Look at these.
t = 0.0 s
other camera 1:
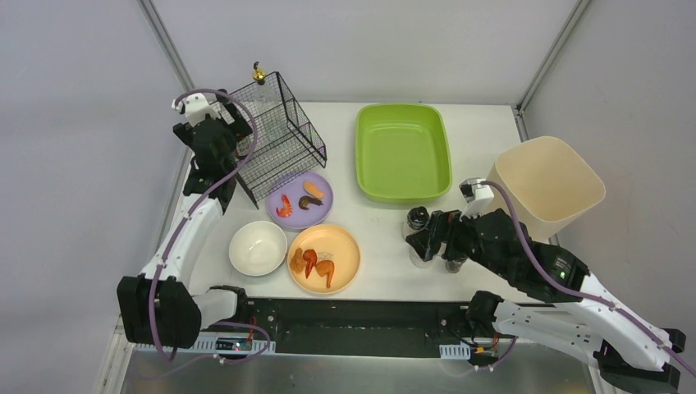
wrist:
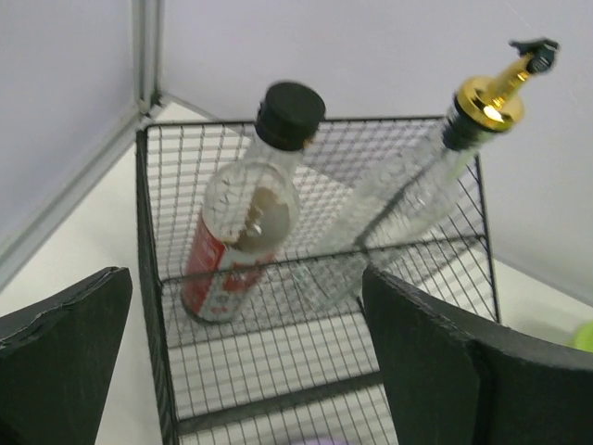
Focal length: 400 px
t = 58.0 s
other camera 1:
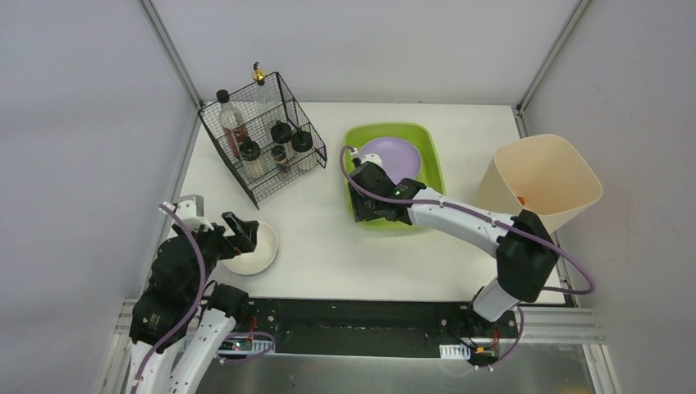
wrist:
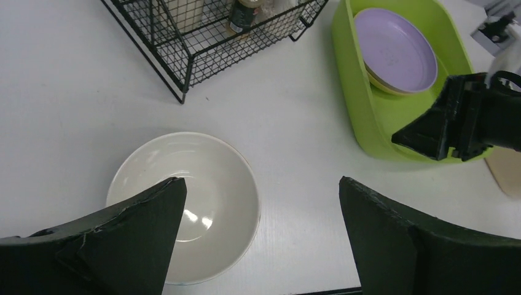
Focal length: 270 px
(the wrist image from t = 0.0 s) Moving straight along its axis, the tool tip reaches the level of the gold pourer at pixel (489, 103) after 0.102 metres.
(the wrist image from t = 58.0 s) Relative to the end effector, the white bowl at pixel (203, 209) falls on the left.
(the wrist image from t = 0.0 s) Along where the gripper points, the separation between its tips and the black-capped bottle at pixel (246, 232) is 0.075 metres.
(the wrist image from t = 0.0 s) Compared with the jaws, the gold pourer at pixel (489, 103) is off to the right.
